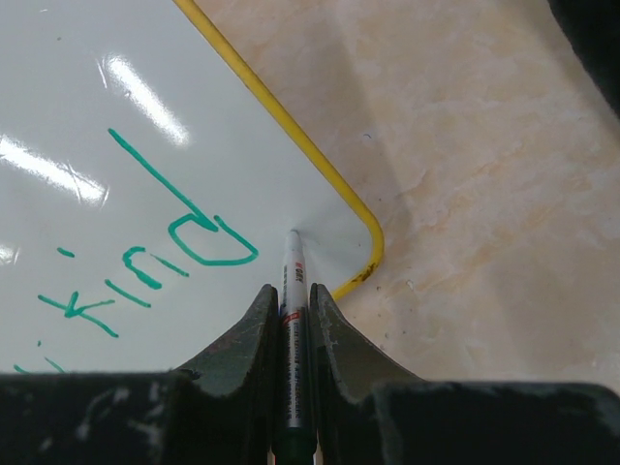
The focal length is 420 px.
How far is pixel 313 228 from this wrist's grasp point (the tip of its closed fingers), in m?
0.065

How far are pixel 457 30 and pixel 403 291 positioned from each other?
0.596 feet

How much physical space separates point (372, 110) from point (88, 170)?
0.187 metres

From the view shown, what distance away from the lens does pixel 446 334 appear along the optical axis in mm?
228

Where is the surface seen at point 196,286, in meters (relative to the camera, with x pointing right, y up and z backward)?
(-0.060, -0.028, -0.219)

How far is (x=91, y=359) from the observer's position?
0.235 metres

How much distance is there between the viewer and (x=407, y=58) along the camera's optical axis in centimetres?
29.4

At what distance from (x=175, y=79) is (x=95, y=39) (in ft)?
0.112

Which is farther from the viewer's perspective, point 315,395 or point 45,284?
point 45,284

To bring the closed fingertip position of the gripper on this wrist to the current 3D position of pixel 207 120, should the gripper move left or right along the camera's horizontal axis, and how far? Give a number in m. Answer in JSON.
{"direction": "left", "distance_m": 0.041}

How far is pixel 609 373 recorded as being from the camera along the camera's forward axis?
0.636ft

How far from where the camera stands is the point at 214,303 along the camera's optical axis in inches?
8.83

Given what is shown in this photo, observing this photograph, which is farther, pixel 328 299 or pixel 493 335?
pixel 493 335

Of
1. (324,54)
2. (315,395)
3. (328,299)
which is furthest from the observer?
(324,54)

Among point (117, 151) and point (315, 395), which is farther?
point (117, 151)

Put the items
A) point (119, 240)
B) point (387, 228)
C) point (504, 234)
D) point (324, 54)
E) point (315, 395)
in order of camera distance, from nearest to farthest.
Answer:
point (315, 395)
point (119, 240)
point (504, 234)
point (387, 228)
point (324, 54)

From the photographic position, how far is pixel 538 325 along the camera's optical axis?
8.34 inches

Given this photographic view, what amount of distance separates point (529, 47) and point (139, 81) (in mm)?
228

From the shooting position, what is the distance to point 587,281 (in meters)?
0.207

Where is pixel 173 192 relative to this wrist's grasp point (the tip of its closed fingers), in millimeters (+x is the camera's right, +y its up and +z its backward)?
(-60, 40, -48)

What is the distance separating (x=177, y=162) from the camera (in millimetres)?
191

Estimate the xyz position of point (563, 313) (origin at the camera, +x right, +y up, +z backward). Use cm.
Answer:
(12.7, -4.1, -20.8)

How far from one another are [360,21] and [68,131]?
237mm

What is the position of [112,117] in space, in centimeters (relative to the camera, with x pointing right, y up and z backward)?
(-8.6, 5.0, -18.1)

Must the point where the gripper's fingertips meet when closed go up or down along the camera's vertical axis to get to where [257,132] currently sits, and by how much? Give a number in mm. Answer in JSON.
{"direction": "up", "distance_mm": 66}

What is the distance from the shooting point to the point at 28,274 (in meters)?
0.211

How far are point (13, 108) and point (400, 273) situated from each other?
209 millimetres
